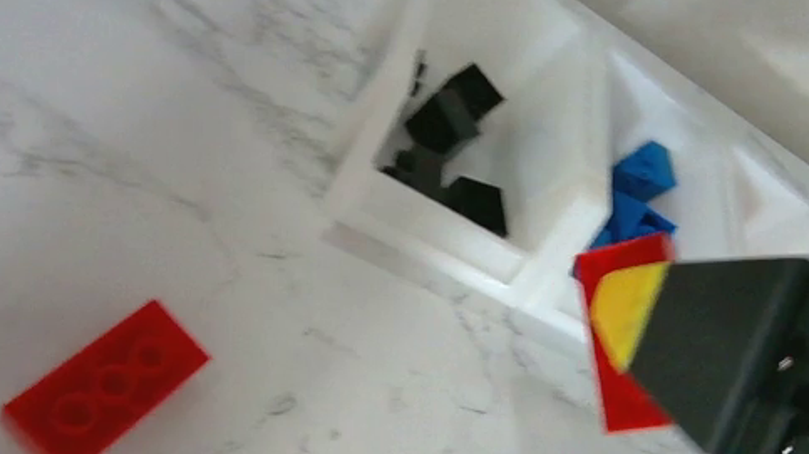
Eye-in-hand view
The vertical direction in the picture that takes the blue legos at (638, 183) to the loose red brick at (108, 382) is down.
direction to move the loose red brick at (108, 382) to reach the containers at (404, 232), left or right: right
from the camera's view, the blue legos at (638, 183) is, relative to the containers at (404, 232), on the right.
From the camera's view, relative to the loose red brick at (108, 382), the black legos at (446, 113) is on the right.
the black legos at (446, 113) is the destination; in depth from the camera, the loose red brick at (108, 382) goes farther
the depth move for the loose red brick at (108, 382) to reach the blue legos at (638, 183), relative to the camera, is farther
